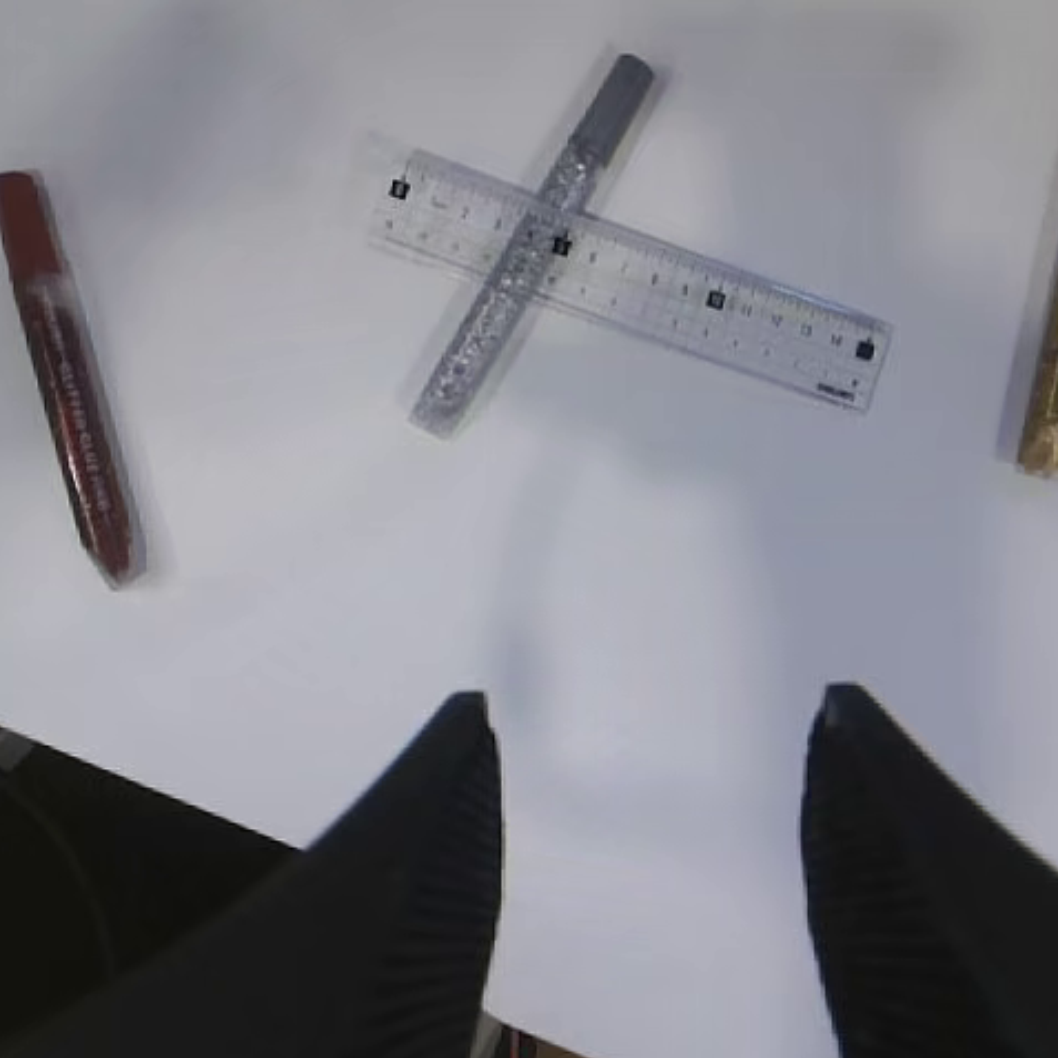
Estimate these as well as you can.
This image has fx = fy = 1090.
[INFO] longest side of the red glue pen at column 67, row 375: 131 millimetres
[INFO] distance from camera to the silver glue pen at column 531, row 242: 339 millimetres
